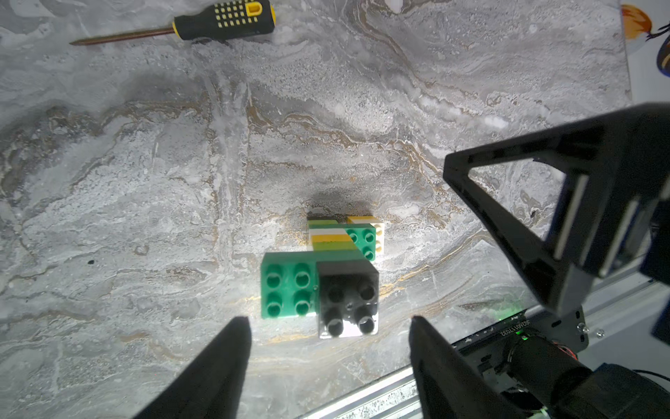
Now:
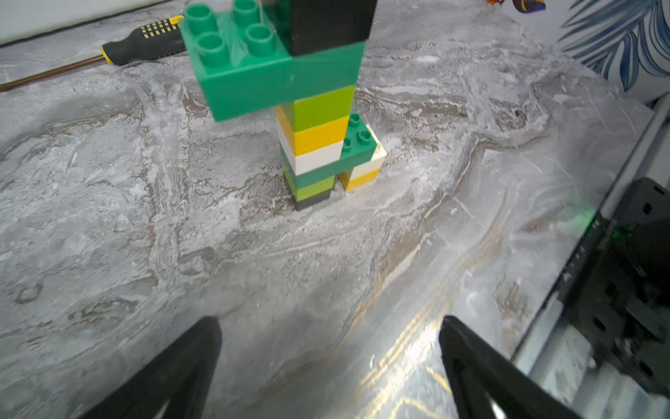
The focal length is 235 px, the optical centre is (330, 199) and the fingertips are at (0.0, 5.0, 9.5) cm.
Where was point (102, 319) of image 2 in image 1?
[186, 278]
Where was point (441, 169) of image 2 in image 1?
[435, 245]
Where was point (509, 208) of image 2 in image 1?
[464, 290]
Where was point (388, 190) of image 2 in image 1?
[388, 249]
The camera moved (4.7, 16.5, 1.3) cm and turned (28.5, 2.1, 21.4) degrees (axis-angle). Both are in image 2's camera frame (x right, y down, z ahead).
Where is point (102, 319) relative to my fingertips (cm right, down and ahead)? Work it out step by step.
Same point in image 1: (186, 278)
Lens distortion: small
Corrected for the turn = (186, 278) rotated by (-28.5, -2.1, -21.4) degrees = (187, 545)
Shift in y = 545 − 319 = 226 px
Pixels from centre = 545 − 199 = 346 px
Depth = (focal length × move down − pixels from centre × move ahead) / shift = (235 × 16.5 − 346 × 1.3) / 226 = (3877.5 − 449.8) / 226 = 3427.7 / 226 = 15.2 cm
Right of the camera ≈ -14.8 cm
Down from the camera ≈ 7.4 cm
From the fingertips = (right, down, depth) − fingertips = (-14.8, 7.4, 15.2) − (0.0, 5.0, 9.5) = (-14.8, 2.4, 5.7) cm
Between the fingers? no
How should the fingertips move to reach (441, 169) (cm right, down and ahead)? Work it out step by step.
Same point in image 1: (435, 245)
Lens distortion: small
Corrected for the turn = (435, 245) rotated by (-28.5, -2.1, -21.4) degrees = (481, 332)
Shift in y = 332 − 169 = 163 px
Pixels from centre = 332 − 199 = 133 px
Depth = (focal length × move down − pixels from centre × move ahead) / shift = (235 × 16.5 − 133 × 1.3) / 163 = (3877.5 − 172.9) / 163 = 3704.6 / 163 = 22.7 cm
Right of the camera ≈ 10.8 cm
Down from the camera ≈ -2.7 cm
From the fingertips = (right, down, depth) − fingertips = (10.8, -2.7, 22.7) − (0.0, 5.0, 9.5) = (10.8, -7.7, 13.2) cm
Between the fingers? no
